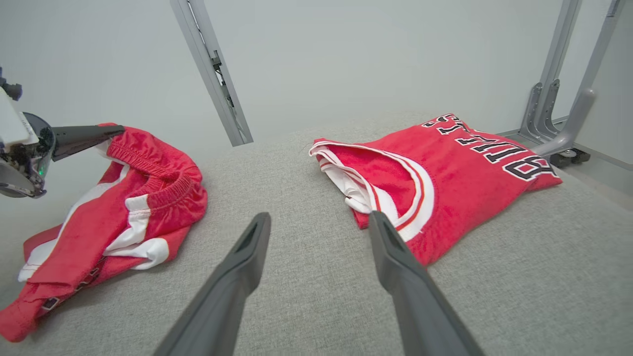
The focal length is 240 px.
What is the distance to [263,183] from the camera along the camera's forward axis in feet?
1.007

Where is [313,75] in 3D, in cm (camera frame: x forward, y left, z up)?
(65.9, 0.6, 27.3)

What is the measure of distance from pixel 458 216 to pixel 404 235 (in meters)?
0.053

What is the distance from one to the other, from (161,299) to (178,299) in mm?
16

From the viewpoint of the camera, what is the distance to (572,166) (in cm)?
82.9

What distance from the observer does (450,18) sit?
0.622 meters

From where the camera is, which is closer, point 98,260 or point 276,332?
point 276,332

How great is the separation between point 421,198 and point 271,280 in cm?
13.7

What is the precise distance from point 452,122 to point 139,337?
1.249ft

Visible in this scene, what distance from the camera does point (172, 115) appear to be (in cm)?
64.4

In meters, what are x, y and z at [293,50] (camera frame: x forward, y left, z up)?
(0.615, 0.057, 0.319)

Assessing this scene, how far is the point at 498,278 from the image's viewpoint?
6.51 inches

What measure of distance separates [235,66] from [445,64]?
0.580 metres

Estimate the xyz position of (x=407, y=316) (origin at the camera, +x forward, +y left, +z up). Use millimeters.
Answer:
(68, -26, -39)

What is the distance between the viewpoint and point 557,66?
2.364ft

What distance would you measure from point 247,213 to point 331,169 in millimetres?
104

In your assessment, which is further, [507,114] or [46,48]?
[507,114]

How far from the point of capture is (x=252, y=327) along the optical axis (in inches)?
6.66

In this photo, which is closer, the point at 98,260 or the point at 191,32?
the point at 98,260

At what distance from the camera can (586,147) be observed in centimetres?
71.3

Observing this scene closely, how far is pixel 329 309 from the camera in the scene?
16.9 centimetres

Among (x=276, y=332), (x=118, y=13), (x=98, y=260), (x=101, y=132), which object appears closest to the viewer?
(x=276, y=332)

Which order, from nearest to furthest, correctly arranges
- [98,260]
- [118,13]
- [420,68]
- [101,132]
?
[98,260] < [101,132] < [118,13] < [420,68]
